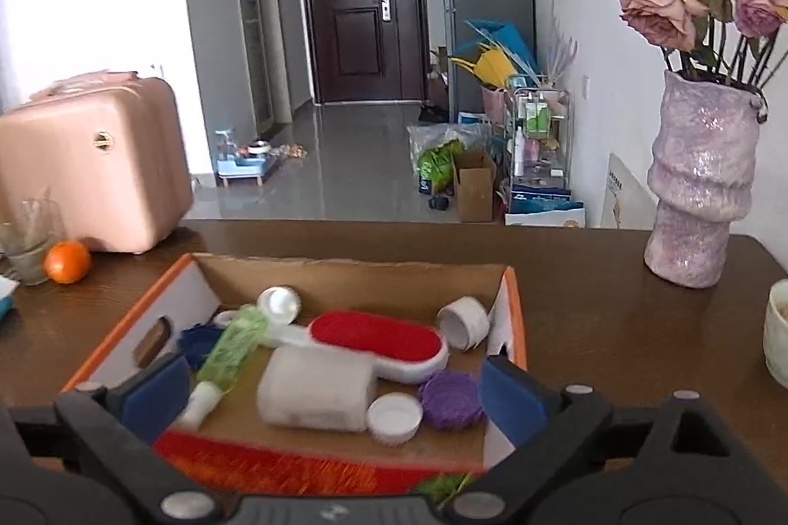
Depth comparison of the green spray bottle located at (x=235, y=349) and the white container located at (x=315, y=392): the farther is the green spray bottle.
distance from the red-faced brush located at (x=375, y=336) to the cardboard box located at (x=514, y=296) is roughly 12.5 centimetres
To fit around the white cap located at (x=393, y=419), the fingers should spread 4.3 centimetres.
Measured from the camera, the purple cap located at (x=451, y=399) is 36.3 centimetres away.
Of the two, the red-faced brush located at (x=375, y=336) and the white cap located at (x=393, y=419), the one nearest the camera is the white cap.
